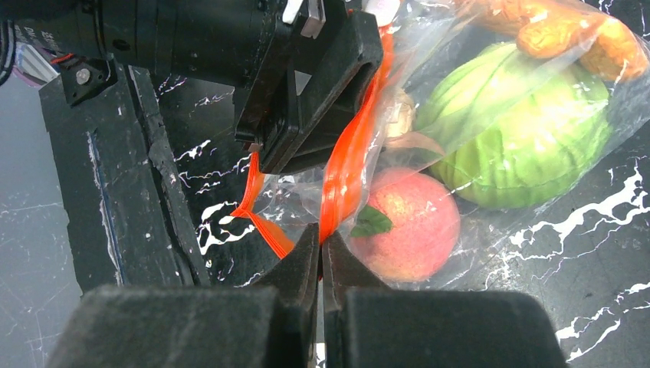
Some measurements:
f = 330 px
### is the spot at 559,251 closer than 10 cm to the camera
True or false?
False

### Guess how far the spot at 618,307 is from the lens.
20.8 cm

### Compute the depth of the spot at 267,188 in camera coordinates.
29.4 cm

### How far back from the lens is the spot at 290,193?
28.7 cm

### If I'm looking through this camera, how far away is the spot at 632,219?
21.3 cm

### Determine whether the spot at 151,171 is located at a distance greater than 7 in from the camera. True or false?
True

